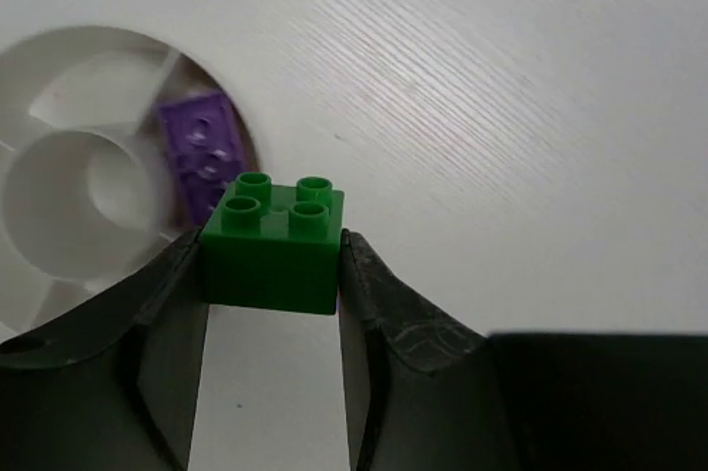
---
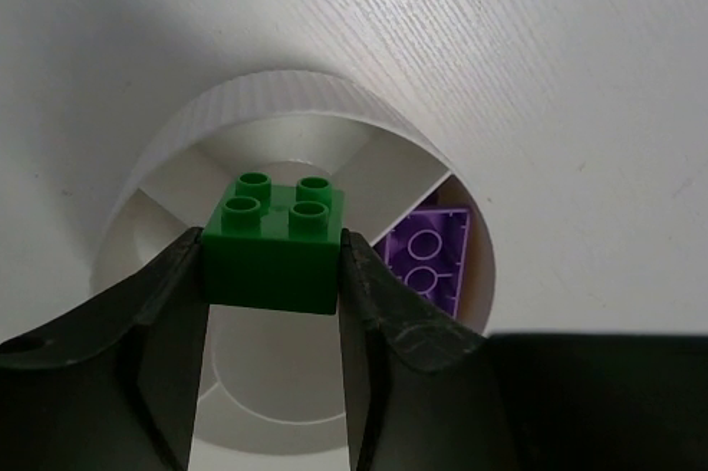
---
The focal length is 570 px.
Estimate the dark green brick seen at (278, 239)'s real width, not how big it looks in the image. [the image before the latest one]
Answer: 3.2 centimeters
